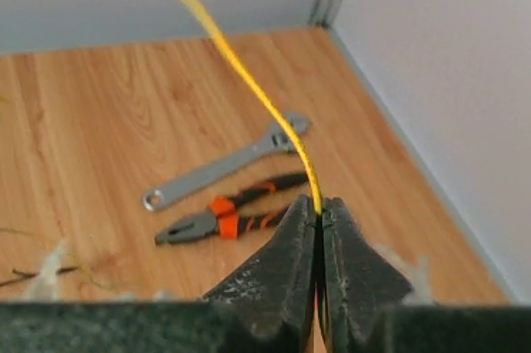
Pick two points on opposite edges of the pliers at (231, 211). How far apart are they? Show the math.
Physical size ~ 4.6 cm
Endpoints: (226, 196), (239, 234)
Size in pixels = sqrt((239 - 226)**2 + (234 - 196)**2) = 40 px
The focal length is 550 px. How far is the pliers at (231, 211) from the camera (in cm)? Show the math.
Distance from the camera = focal length * physical size / size in pixels = 550 * 4.6 / 40 = 63.2 cm
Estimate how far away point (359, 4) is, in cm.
88.1
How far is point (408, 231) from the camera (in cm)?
69.3
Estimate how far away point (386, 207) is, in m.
0.709
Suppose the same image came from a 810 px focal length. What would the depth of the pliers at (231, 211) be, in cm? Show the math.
Distance from the camera = focal length * physical size / size in pixels = 810 * 4.6 / 40 = 93.1 cm
